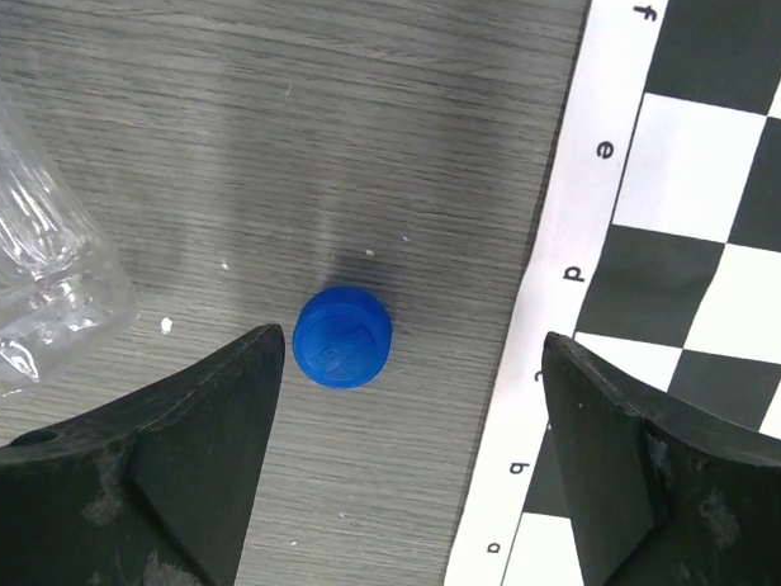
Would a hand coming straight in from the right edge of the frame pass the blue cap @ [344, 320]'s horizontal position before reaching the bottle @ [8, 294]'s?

yes

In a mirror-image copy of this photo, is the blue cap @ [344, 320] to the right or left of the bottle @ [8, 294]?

left

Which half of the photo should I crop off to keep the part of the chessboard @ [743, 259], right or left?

left

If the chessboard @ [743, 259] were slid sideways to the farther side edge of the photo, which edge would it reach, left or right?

left

